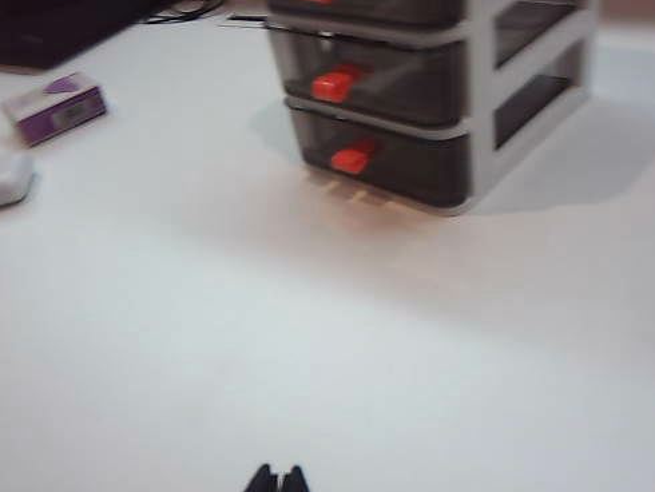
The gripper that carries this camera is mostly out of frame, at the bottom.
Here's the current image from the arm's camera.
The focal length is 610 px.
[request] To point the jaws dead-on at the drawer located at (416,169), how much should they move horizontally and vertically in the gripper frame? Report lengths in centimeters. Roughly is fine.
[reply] 5 centimeters to the right, 5 centimeters down
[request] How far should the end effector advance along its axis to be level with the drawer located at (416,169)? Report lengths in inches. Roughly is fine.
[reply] 10 inches
